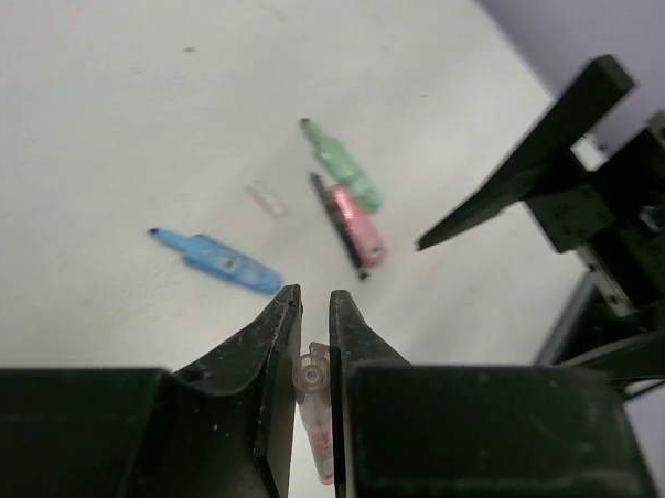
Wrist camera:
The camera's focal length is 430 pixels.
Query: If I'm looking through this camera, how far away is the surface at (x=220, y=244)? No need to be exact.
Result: Somewhere near 37 centimetres.
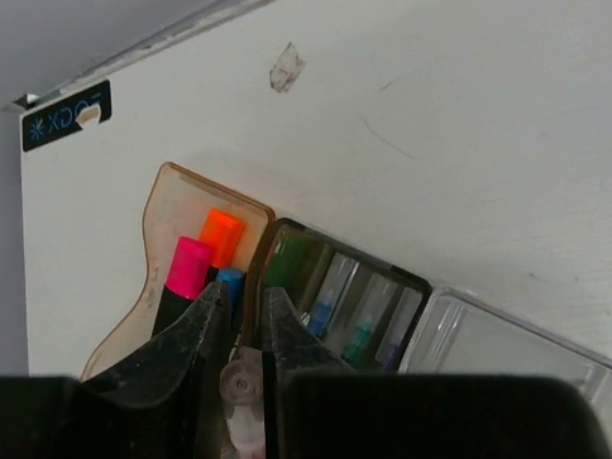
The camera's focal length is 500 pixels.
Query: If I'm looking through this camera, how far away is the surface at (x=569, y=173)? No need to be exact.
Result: Somewhere near 25 centimetres.
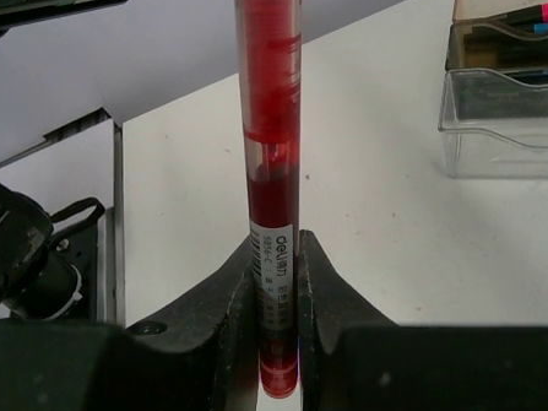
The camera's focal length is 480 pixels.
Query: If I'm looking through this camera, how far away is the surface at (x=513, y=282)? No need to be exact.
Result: Somewhere near 35 centimetres.
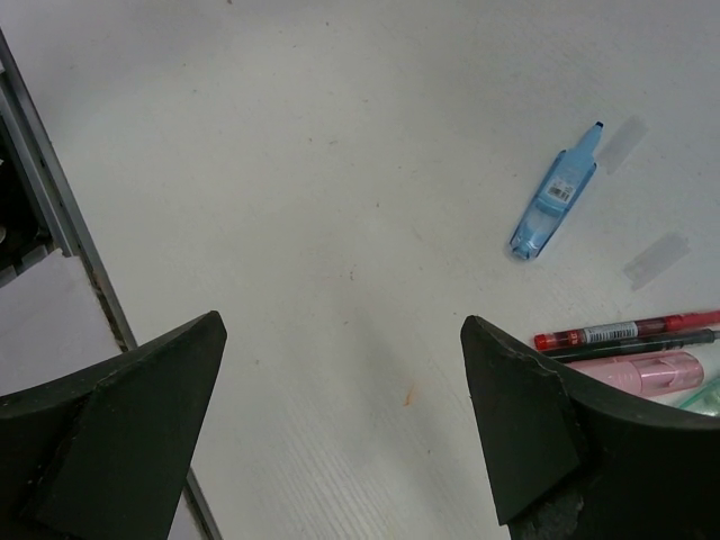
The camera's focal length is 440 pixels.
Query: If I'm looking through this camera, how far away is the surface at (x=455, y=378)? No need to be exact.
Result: Somewhere near 28 centimetres.
